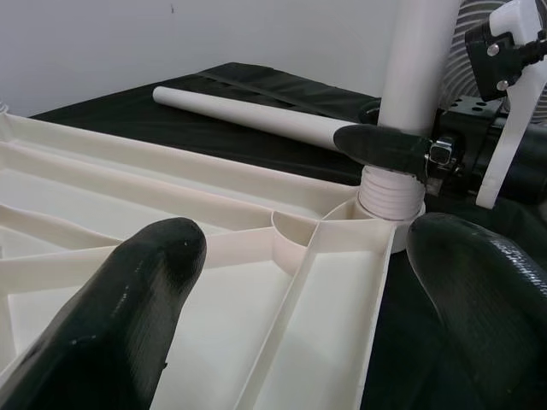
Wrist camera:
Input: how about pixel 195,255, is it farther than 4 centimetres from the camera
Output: Yes.
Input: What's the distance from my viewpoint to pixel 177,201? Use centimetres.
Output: 28 centimetres, roughly.
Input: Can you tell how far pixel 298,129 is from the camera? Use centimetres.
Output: Estimated at 39 centimetres.
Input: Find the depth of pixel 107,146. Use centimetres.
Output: Somewhere near 35 centimetres.
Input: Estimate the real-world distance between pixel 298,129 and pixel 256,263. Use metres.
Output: Straight line: 0.20 metres.
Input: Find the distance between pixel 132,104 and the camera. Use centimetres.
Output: Close to 55 centimetres.
